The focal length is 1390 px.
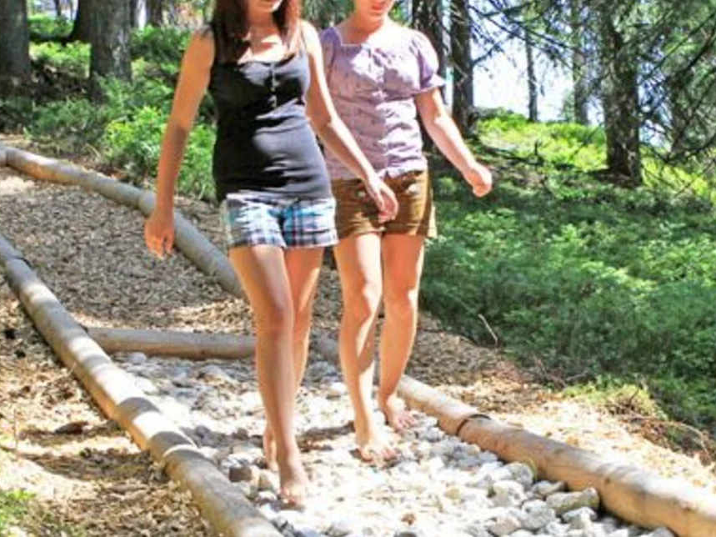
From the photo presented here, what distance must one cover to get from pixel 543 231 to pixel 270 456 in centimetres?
866

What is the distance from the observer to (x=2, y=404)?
6.10m

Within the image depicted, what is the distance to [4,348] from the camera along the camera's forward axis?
700cm

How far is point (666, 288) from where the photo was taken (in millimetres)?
9833

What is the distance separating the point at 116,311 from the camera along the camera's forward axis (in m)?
8.18

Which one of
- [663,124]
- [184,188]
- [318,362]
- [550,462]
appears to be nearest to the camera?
[550,462]

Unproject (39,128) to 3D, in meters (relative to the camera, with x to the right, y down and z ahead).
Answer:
(-3.39, -1.49, 15.14)

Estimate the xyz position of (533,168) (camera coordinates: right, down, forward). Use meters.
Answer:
(2.44, -1.39, 19.32)

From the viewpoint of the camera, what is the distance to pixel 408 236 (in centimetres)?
539

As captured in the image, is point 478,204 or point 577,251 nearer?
point 577,251

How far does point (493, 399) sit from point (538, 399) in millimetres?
213

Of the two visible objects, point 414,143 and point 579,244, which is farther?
point 579,244

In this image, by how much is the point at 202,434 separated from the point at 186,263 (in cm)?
360

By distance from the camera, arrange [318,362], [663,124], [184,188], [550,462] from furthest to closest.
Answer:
[663,124] → [184,188] → [318,362] → [550,462]

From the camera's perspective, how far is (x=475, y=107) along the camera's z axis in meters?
25.1

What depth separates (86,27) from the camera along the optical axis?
79.5 ft

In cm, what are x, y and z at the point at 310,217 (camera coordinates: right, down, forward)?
(-16, -17, 476)

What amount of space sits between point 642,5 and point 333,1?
5251 millimetres

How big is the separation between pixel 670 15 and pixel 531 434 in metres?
8.28

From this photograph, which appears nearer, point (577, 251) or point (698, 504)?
point (698, 504)

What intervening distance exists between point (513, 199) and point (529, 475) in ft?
35.5

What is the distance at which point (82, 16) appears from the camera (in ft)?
80.8

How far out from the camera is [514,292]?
9.12 m
